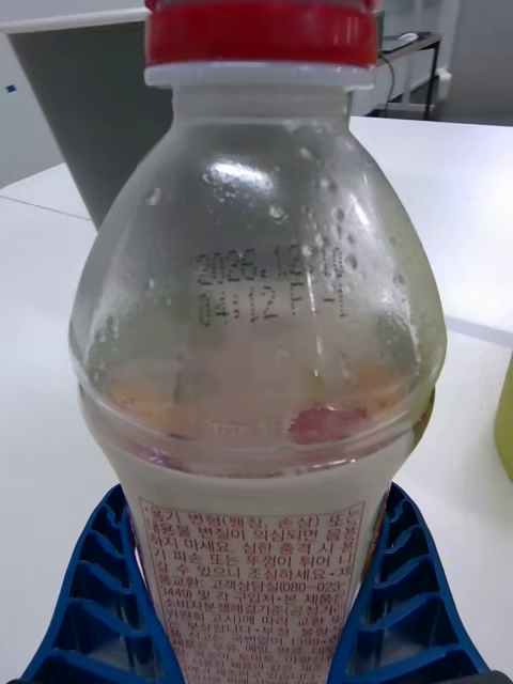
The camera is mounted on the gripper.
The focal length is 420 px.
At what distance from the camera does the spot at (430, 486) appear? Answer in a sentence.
The estimated depth of the spot at (430, 486) from the camera is 244 mm.

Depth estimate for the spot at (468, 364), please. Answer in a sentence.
In camera coordinates, the spot at (468, 364) has a depth of 317 mm.

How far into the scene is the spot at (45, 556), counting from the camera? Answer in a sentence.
Measured from the camera, the spot at (45, 556) is 226 mm away.

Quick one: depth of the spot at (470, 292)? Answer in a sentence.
The depth of the spot at (470, 292) is 387 mm.

